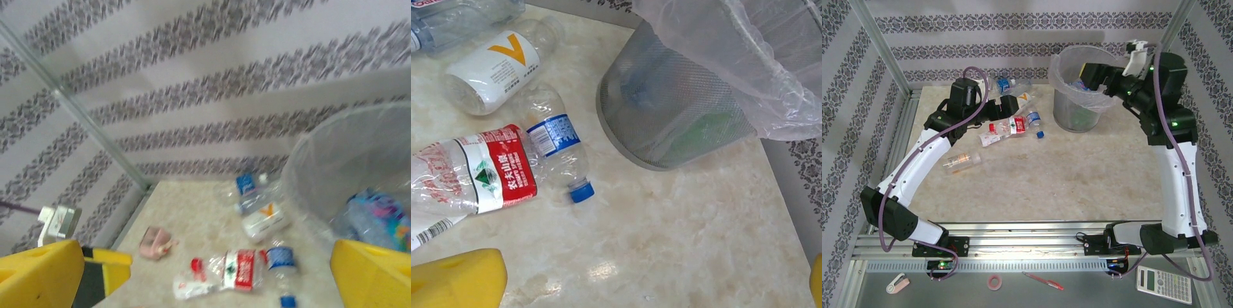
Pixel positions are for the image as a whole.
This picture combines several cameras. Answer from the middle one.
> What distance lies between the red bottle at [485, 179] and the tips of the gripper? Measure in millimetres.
approx. 274 mm
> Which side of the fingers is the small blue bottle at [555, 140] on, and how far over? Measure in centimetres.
left by 13 cm
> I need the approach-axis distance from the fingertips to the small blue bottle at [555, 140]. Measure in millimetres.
approx. 278 mm
